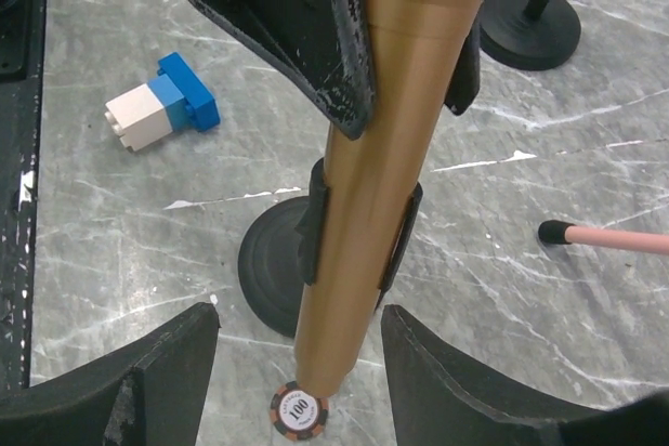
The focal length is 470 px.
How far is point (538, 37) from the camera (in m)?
0.46
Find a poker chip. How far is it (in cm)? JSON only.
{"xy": [297, 410], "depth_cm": 32.5}
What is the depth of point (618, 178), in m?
0.41
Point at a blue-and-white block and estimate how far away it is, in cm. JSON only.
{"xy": [169, 105], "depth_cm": 38.8}
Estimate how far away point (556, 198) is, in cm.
40.5
